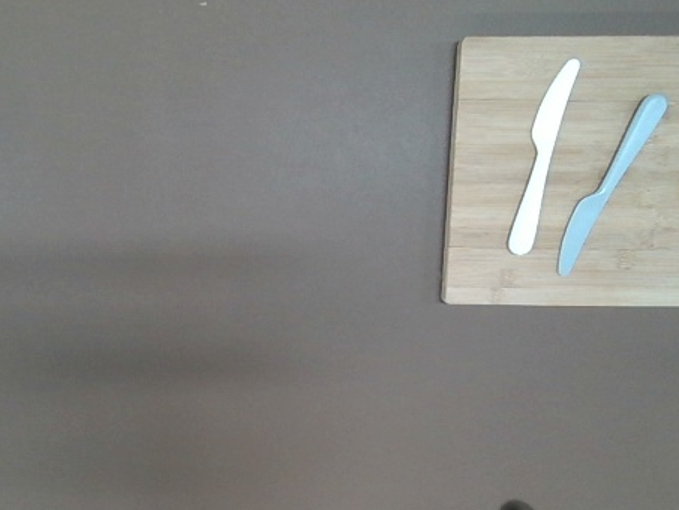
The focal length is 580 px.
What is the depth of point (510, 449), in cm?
60.1
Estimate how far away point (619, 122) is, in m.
0.515
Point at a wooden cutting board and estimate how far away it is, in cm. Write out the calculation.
Location: (649, 255)
Edge pixels: (600, 38), (600, 303)
Size in the image = 303 - 38 = 265 px
True size ≈ 23.7 cm
Distance = focal length * true size / size in the image = 580 * 23.7 / 265 = 51.9 cm
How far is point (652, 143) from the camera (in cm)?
51.8
